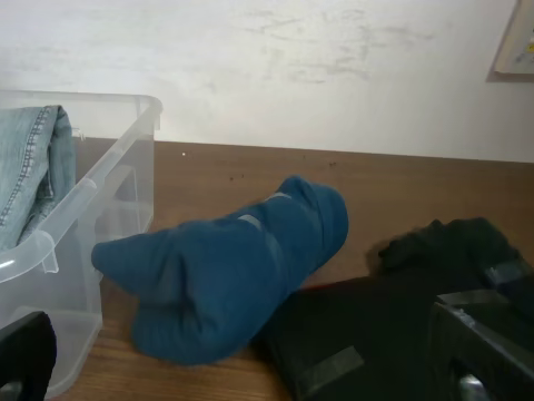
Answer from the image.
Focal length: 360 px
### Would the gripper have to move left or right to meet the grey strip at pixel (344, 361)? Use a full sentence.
To grasp the grey strip at pixel (344, 361), the jaws have to slide right.

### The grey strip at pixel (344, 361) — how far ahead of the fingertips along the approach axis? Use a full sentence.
The grey strip at pixel (344, 361) lies ahead of the gripper tips, along the gripper axis, by 84 millimetres.

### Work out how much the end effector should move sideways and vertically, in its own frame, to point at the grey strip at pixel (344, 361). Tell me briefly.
Move 70 millimetres to the right and 107 millimetres down.

